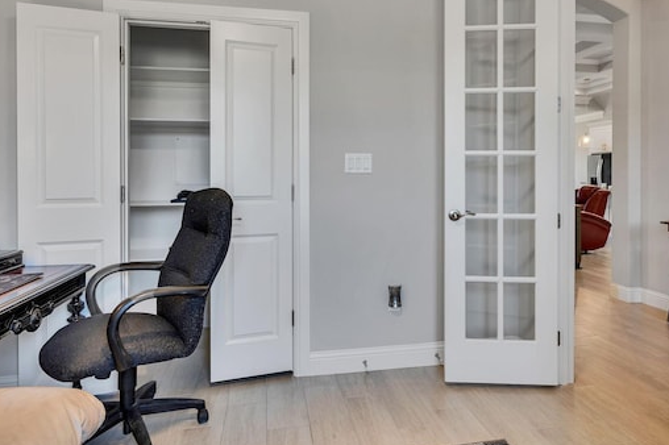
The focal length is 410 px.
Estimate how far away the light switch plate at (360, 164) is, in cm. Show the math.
Endpoints: (344, 163), (372, 163)
Physical size ≈ 17.6 cm
Apparent size = 372 − 344 = 28 px
Distance from the camera = focal length × physical size / apparent size = 410 × 17.6 / 28 = 257.7 cm
